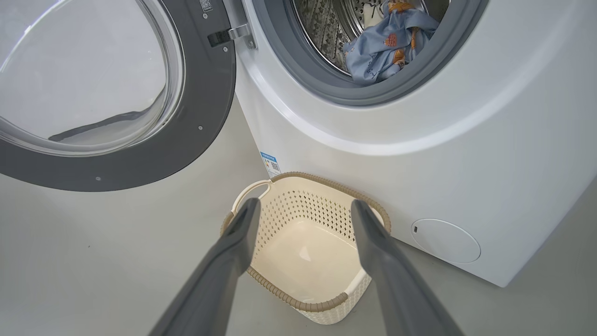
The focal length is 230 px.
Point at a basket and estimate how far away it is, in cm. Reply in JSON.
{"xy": [305, 265], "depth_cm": 46.7}
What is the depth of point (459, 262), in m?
0.372
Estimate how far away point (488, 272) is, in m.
0.347
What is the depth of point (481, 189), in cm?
27.7
